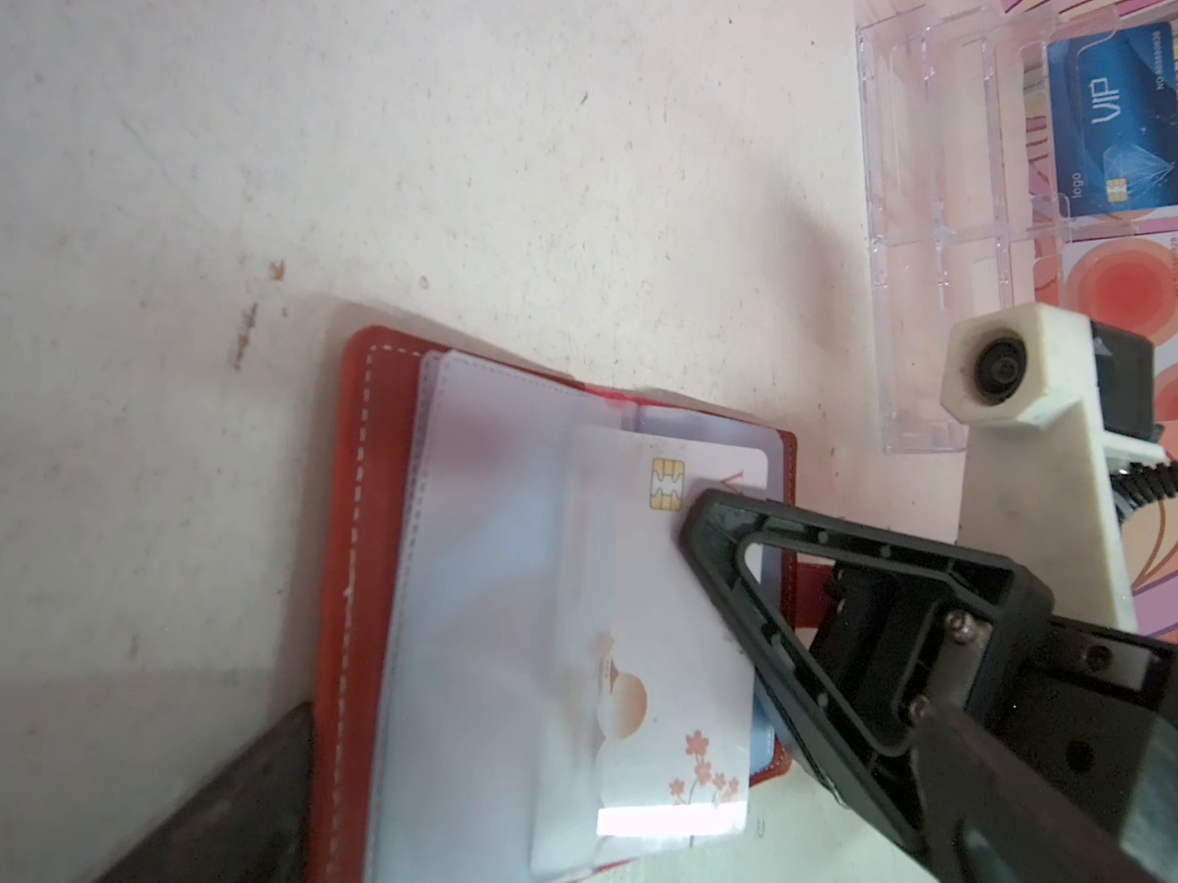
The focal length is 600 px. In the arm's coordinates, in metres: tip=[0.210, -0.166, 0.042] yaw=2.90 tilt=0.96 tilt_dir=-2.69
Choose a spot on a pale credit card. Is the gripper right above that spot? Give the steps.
Pale credit card: at (677, 634)
Where the gripper would land: (509, 701)
Gap right in the image ≈ 0.044 m
Gap up in the image ≈ 0.004 m
Image right, in the arm's axes = (cos(yaw), sin(yaw)) = (cos(2.90), sin(2.90)) = (-0.971, 0.239)
Image up, in the arm's axes = (-sin(yaw), cos(yaw)) = (-0.239, -0.971)
Move = gap right × image right + gap up × image up = 0.044 × (-0.971, 0.239) + 0.004 × (-0.239, -0.971) = (-0.044, 0.007) m
Target = tip + move = (0.210, -0.166) + (-0.044, 0.007) = (0.166, -0.159) m
Distance to move = √((-0.044)² + 0.007²) = 0.045 m
Lined up (within 0.02 m)? 0.045 ≥ 0.02, so no
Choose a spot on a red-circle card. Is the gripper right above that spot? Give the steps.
Red-circle card: at (1125, 291)
Where the gripper would land: (509, 701)
Gap right in the image ≈ 0.298 m
Gap up in the image ≈ 0.116 m
Image right, in the arm's axes = (cos(yaw), sin(yaw)) = (cos(2.90), sin(2.90)) = (-0.971, 0.239)
Image up, in the arm's axes = (-sin(yaw), cos(yaw)) = (-0.239, -0.971)
Move = gap right × image right + gap up × image up = 0.298 × (-0.971, 0.239) + 0.116 × (-0.239, -0.971) = (-0.317, -0.041) m
Target = tip + move = (0.210, -0.166) + (-0.317, -0.041) = (-0.107, -0.207) m
Distance to move = √((-0.317)² + (-0.041)²) = 0.320 m
Lined up (within 0.02 m)? 0.320 ≥ 0.02, so no
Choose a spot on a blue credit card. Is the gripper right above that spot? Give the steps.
Blue credit card: at (1121, 121)
Where the gripper would land: (509, 701)
Gap right in the image ≈ 0.297 m
Gap up in the image ≈ 0.194 m
Image right, in the arm's axes = (cos(yaw), sin(yaw)) = (cos(2.90), sin(2.90)) = (-0.971, 0.239)
Image up, in the arm's axes = (-sin(yaw), cos(yaw)) = (-0.239, -0.971)
Move = gap right × image right + gap up × image up = 0.297 × (-0.971, 0.239) + 0.194 × (-0.239, -0.971) = (-0.335, -0.117) m
Target = tip + move = (0.210, -0.166) + (-0.335, -0.117) = (-0.125, -0.283) m
Distance to move = √((-0.335)² + (-0.117)²) = 0.355 m
Lined up (within 0.02 m)? 0.355 ≥ 0.02, so no
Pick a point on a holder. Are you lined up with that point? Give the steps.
Holder: at (352, 523)
Where the gripper would land: (509, 701)
Gap right in the image ≈ -0.030 m
Gap up in the image ≈ 0.033 m
Image right, in the arm's axes = (cos(yaw), sin(yaw)) = (cos(2.90), sin(2.90)) = (-0.971, 0.239)
Image up, in the arm's axes = (-sin(yaw), cos(yaw)) = (-0.239, -0.971)
Move = gap right × image right + gap up × image up = -0.030 × (-0.971, 0.239) + 0.033 × (-0.239, -0.971) = (0.021, -0.039) m
Target = tip + move = (0.210, -0.166) + (0.021, -0.039) = (0.231, -0.205) m
Distance to move = √(0.021² + (-0.039)²) = 0.044 m
Lined up (within 0.02 m)? 0.044 ≥ 0.02, so no
